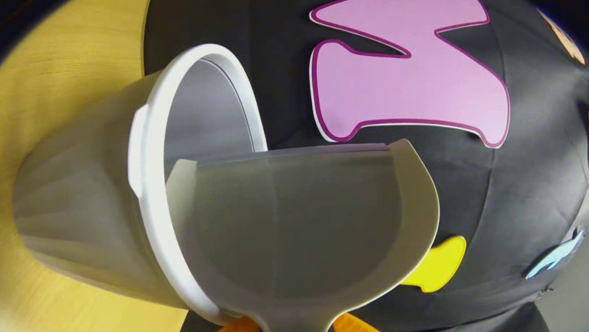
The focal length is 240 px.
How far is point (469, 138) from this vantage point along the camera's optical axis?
29.4 cm

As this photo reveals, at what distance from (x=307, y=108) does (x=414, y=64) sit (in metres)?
0.17

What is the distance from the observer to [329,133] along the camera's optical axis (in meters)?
0.30

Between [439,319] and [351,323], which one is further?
[439,319]

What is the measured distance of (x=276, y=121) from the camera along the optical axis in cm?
31.0

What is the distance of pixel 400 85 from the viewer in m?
0.27

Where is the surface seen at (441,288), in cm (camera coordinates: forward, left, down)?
(39.0, -35.2, 30.9)

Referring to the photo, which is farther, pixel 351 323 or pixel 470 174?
pixel 470 174

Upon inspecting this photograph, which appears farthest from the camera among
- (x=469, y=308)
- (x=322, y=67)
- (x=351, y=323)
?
(x=469, y=308)

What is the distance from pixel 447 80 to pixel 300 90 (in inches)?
8.62

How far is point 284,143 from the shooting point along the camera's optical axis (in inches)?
12.47

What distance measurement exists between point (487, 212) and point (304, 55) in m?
0.45

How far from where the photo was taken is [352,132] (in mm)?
292

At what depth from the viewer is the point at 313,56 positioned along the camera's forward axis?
0.882 ft

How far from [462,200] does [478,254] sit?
18.5cm

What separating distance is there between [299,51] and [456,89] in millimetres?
236

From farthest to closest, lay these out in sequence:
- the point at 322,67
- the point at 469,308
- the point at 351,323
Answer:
1. the point at 469,308
2. the point at 322,67
3. the point at 351,323

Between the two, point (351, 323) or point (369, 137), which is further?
point (369, 137)

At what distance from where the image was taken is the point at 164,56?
0.28 m

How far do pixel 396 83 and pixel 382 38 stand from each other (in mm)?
78

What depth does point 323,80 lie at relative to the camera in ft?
0.91

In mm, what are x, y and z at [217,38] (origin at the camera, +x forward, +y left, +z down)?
(287, 113, -225)

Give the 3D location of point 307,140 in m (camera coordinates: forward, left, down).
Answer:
(0.308, -0.017, -0.038)
